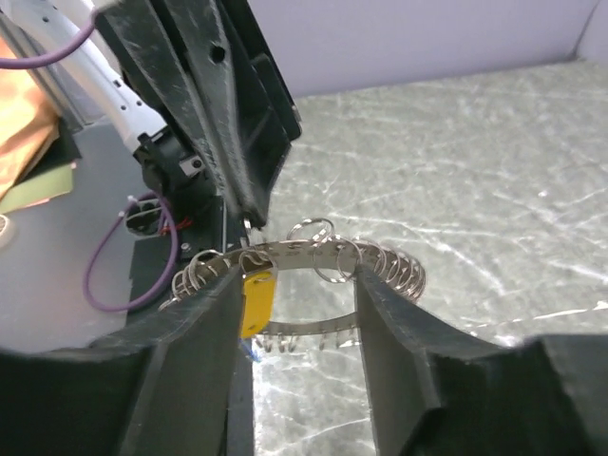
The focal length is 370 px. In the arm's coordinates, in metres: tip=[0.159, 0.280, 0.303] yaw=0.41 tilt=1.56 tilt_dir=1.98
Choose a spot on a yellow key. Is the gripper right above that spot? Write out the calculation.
Yellow key: pixel (258, 285)
Going straight down, the gripper lands at: (330, 428)
Error right in the picture: about -0.022 m
Error up in the picture: about 0.013 m
Picture right, in the arm's axes = (cos(yaw), sin(yaw)) = (cos(0.41), sin(0.41)) = (0.917, 0.399)
Picture up, in the arm's axes = (-sin(yaw), cos(yaw)) = (-0.399, 0.917)
Move = error right * picture right + error up * picture up = -0.022 * (0.917, 0.399) + 0.013 * (-0.399, 0.917) = (-0.025, 0.003) m
Goal = tip + move = (0.159, 0.280) + (-0.025, 0.003) = (0.134, 0.283) m
Distance to move = sqrt((-0.025)^2 + 0.003^2) = 0.025 m
Lined up (within 0.02 m)? 0.025 >= 0.02, so no
